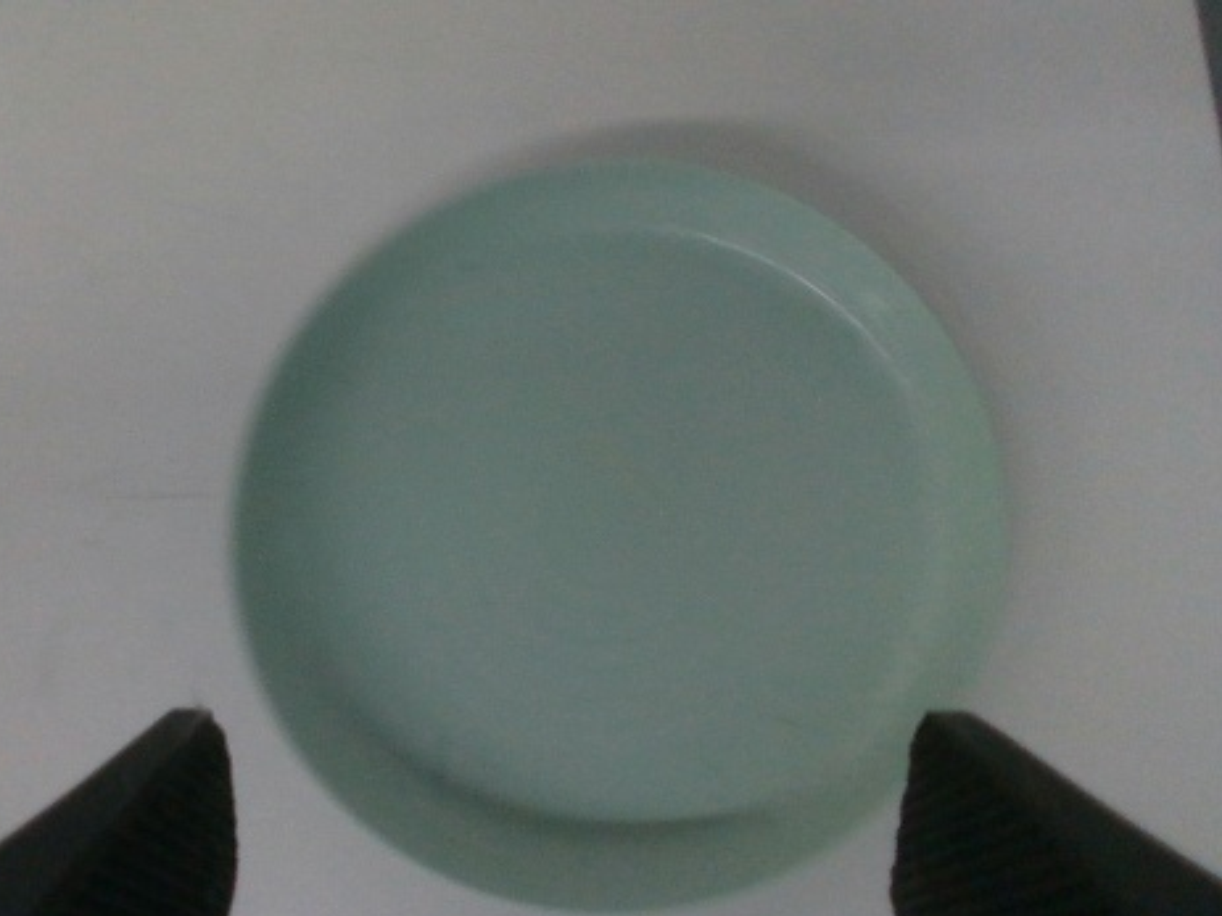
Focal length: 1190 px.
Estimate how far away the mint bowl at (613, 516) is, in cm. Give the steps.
Real span ≈ 18.9 cm
Opposite edges: (401, 851), (826, 221)
Span in the image = sqrt((826 - 401)^2 + (851 - 221)^2) = 760 px
Distance = focal length * real span / span in the image = 1190 * 18.9 / 760 = 29.6 cm
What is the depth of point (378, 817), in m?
0.280
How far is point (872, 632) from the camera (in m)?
0.289
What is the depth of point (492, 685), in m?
0.292
